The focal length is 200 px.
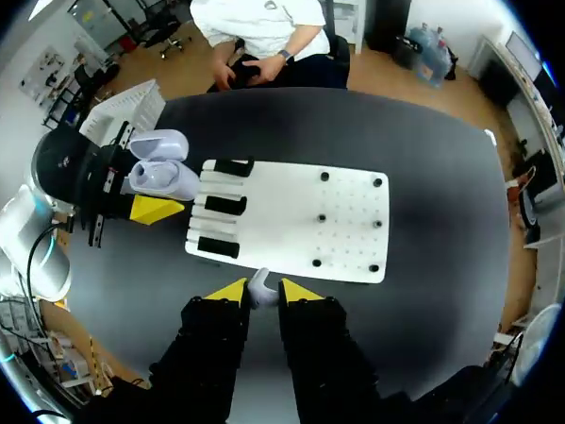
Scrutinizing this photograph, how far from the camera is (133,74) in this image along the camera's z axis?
1.814 m

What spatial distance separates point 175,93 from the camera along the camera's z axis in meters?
1.467

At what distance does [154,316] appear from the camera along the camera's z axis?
26.9 cm

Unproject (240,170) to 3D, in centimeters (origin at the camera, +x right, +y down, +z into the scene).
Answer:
(-6.0, -6.1, 28.3)

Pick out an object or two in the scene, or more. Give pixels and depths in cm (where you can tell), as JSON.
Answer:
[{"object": "case", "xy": [164, 174], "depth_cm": 11.1}, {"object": "small white earbud", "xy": [260, 283]}]

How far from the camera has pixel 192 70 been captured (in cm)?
153.0

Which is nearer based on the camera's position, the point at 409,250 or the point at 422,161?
the point at 409,250

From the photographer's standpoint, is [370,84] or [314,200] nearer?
[314,200]

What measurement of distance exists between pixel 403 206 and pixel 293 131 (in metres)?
0.213

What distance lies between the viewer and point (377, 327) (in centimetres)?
23.0

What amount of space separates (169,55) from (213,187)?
289.6 centimetres

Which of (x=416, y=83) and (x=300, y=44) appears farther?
(x=416, y=83)

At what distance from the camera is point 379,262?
0.248 m

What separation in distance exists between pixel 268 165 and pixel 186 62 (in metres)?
2.331

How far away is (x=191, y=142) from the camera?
0.339m

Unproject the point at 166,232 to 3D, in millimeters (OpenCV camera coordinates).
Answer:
(-198, 36, 301)

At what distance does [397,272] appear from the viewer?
0.245 m

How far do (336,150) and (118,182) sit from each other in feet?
0.983
